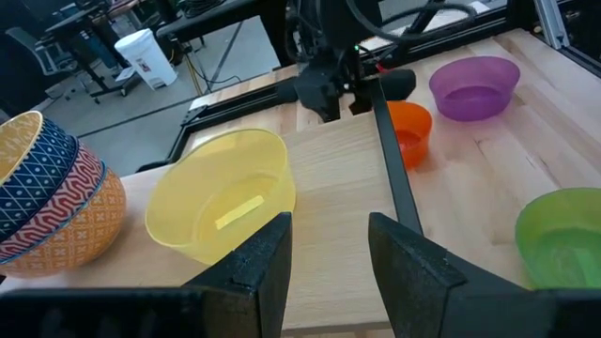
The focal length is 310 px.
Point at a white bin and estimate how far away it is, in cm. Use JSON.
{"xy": [138, 48], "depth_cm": 352.2}
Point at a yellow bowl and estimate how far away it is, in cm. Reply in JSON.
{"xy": [226, 189], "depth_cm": 28.3}
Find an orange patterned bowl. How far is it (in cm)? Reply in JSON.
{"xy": [78, 243], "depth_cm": 24.8}
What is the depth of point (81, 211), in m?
0.246
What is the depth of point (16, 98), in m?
4.366
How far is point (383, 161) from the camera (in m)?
0.244
